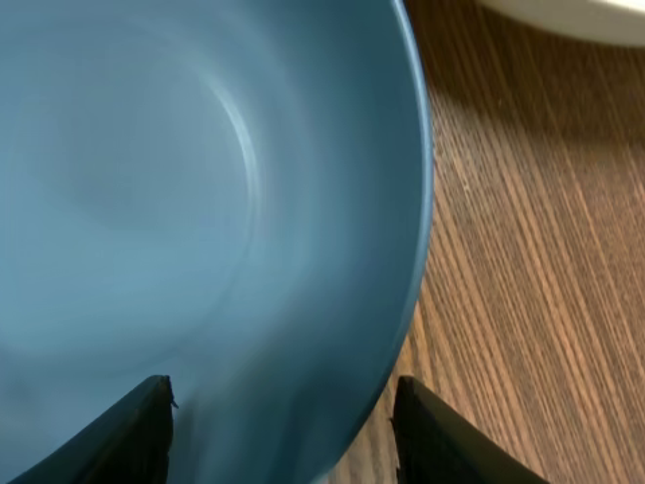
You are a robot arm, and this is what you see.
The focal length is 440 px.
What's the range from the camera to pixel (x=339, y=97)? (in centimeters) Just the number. 11.8
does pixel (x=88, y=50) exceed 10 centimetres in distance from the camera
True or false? true
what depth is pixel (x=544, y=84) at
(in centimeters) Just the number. 13.5
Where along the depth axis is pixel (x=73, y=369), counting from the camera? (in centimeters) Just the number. 12.9
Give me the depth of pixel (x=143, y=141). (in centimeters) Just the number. 13.2
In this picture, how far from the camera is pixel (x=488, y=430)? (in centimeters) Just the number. 13.7
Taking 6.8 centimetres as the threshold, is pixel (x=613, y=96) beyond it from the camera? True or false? true
